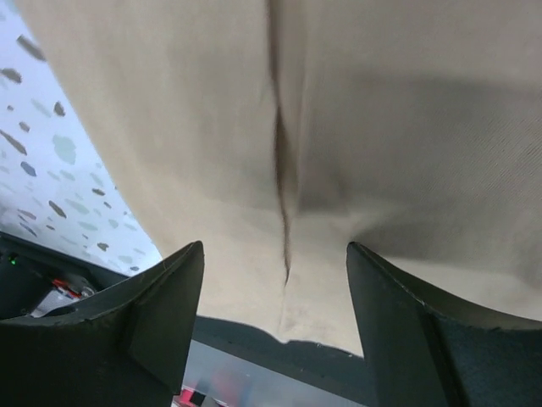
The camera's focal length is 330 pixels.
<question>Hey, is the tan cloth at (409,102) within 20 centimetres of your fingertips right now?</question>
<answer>Yes</answer>
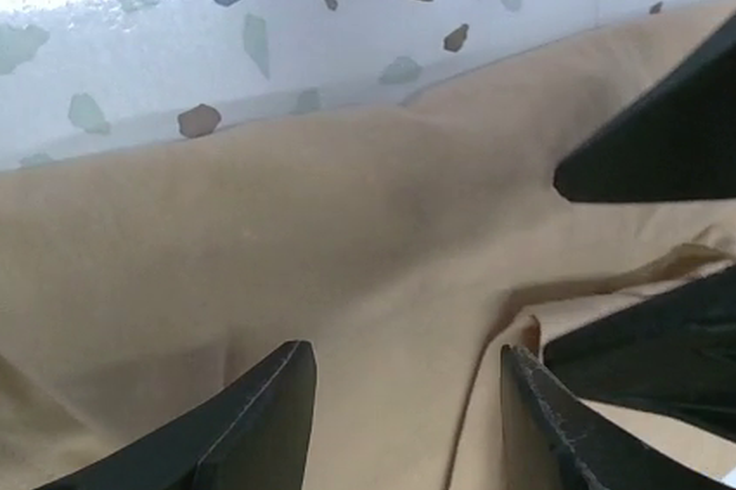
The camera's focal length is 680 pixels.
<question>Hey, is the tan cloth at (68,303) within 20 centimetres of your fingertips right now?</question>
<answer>Yes</answer>
